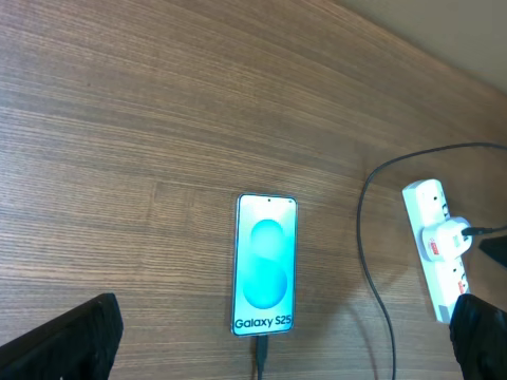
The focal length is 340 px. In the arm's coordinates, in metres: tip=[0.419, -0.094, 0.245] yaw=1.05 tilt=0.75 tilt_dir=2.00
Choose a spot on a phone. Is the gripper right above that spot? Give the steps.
Phone: pixel (264, 264)
Spot straight below the gripper: (158, 257)
Offset right in the image: about 0.107 m
Offset up in the image: about -0.009 m
Image right, in the arm's axes = (cos(yaw), sin(yaw)) = (cos(1.05), sin(1.05)) = (0.498, 0.867)
Image up, in the arm's axes = (-sin(yaw), cos(yaw)) = (-0.867, 0.498)
Move = offset right * image right + offset up * image up = 0.107 * (0.498, 0.867) + (-0.009) * (-0.867, 0.498) = (0.061, 0.088) m
Target = tip + move = (0.419, -0.094) + (0.061, 0.088) = (0.480, -0.006) m
Length of the move = sqrt(0.061^2 + 0.088^2) = 0.107 m
Lined up (within 0.02 m)? 0.107 >= 0.02, so no
